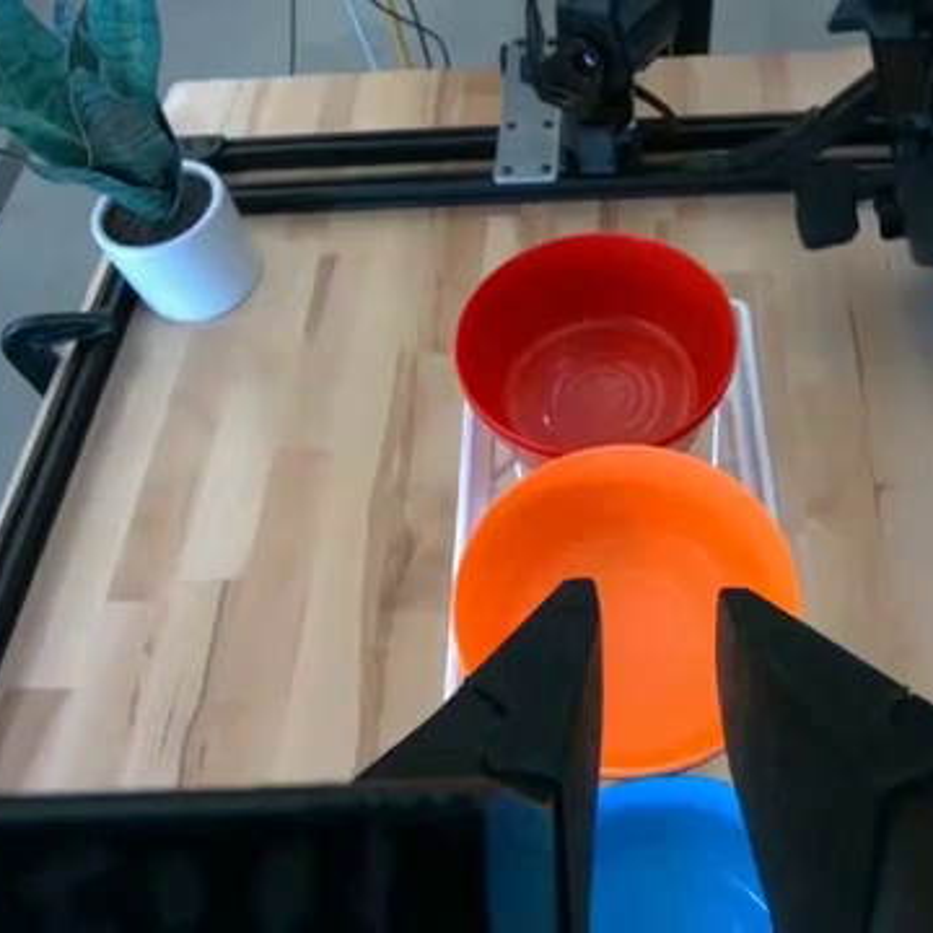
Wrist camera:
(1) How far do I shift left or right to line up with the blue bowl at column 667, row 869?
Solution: Relative to the jaws, the side-to-side position of the blue bowl at column 667, row 869 is 1.5 centimetres to the right.
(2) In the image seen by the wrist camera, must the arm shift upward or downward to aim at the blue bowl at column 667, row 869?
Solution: In this camera frame, the fingers aim at the blue bowl at column 667, row 869 once they move down.
